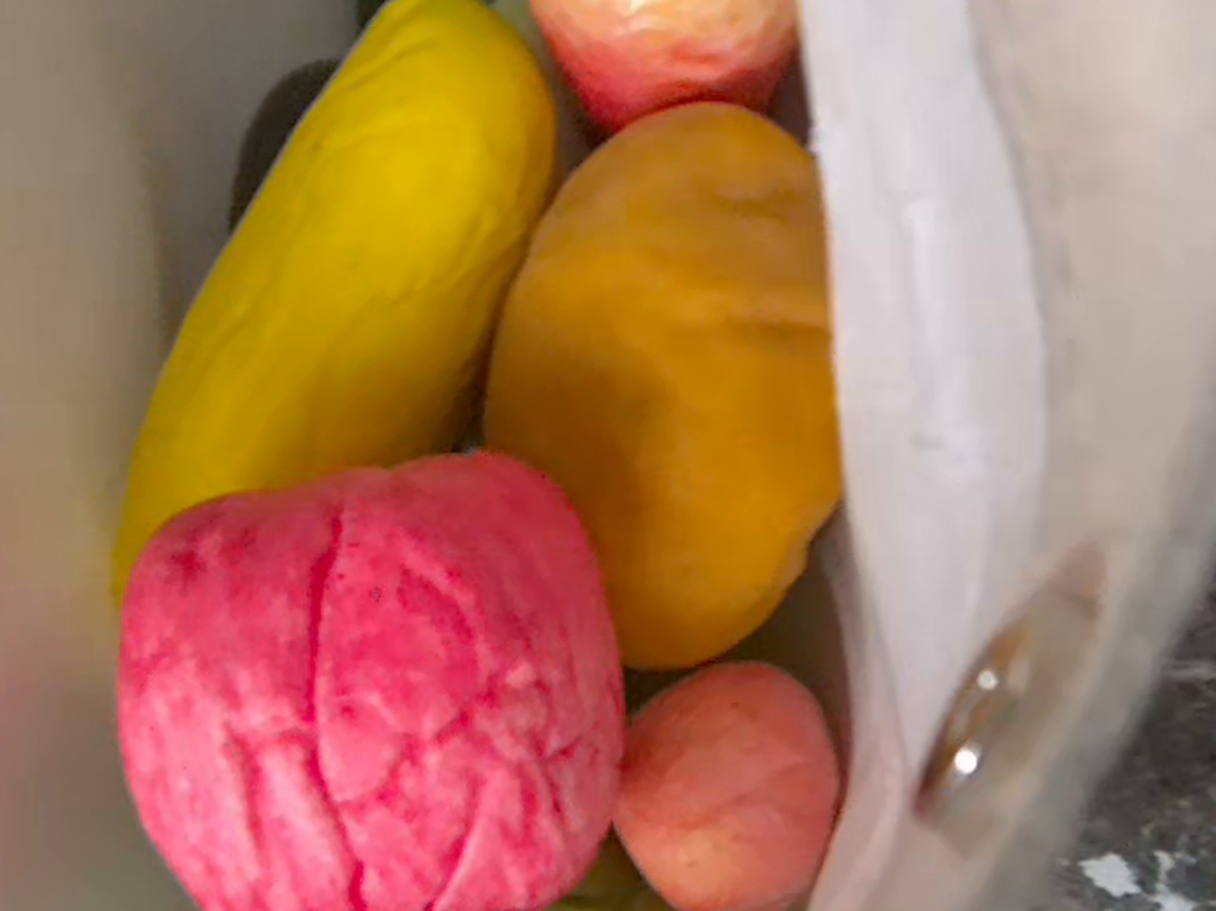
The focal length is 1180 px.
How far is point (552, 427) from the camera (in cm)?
18.0
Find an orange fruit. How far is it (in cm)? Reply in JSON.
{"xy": [675, 374], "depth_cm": 17.4}
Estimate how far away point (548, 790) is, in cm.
14.9
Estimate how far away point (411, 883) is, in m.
0.14
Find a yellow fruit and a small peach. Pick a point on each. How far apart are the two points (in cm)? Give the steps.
Yellow fruit: pixel (346, 263), depth ≈ 18.0 cm
Small peach: pixel (725, 788), depth ≈ 17.5 cm
Difference in the image plane ≈ 9.3 cm
Depth difference = 18.0 − 17.5 = 0.5 cm
Straight-line distance = √(difference in the image plane² + depth difference²) = √(9.3² + 0.5²) = 9.3 cm
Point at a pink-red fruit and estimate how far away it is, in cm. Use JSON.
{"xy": [372, 718], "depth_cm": 14.1}
